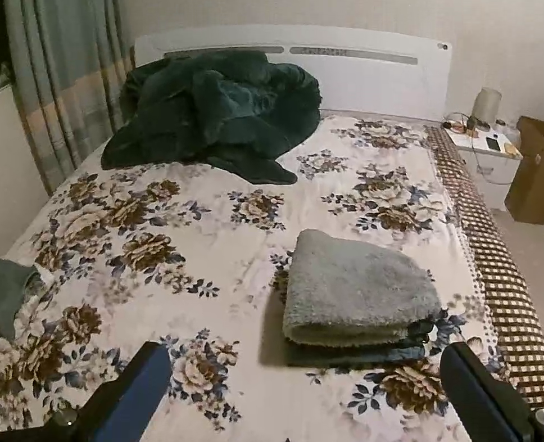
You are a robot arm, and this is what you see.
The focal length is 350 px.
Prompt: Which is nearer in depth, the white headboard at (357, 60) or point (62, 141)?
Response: point (62, 141)

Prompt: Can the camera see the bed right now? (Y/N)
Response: Y.

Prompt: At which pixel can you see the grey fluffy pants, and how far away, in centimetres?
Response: (357, 296), 68 centimetres

